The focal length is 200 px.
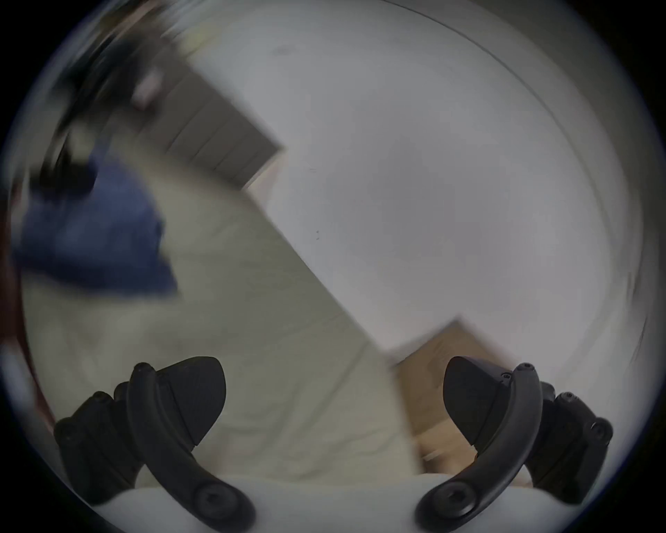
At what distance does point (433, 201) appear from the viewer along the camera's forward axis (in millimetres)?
965

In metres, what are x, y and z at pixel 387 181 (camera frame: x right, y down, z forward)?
(0.304, -0.474, 1.007)

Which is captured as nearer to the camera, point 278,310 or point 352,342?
point 278,310

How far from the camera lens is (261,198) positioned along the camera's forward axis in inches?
45.76

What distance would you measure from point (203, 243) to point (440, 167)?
119.6 centimetres

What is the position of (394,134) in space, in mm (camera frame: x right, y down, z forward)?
(365, -777, 958)

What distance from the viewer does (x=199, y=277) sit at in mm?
416

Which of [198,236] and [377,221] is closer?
[198,236]

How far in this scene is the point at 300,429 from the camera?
11.84 inches

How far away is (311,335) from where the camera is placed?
0.61m

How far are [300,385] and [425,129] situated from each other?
1.37 m

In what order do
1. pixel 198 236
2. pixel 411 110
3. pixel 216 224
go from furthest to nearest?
pixel 411 110 → pixel 216 224 → pixel 198 236

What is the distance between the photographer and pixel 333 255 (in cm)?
111.5

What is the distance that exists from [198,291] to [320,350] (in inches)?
15.39

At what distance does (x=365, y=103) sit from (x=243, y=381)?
1466mm

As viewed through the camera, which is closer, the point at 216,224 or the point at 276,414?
the point at 276,414

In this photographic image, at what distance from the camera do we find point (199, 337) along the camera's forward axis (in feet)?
1.01

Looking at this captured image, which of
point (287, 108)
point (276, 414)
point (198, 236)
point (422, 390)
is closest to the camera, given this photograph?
point (276, 414)

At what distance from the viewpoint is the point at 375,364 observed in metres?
0.77

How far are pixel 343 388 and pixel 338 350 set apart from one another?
16.1 cm

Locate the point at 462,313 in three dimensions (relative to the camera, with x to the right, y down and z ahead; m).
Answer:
(0.778, 0.281, 1.003)

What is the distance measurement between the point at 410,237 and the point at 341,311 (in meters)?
0.54

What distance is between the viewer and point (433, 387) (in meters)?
0.70
